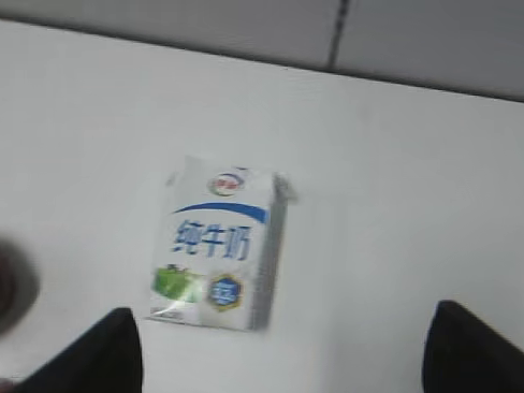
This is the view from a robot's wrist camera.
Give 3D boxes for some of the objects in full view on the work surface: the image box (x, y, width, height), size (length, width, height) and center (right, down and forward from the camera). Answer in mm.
1. white milk carton: [149, 158, 127, 172], [102, 67, 44], [-27, 31, 338] mm

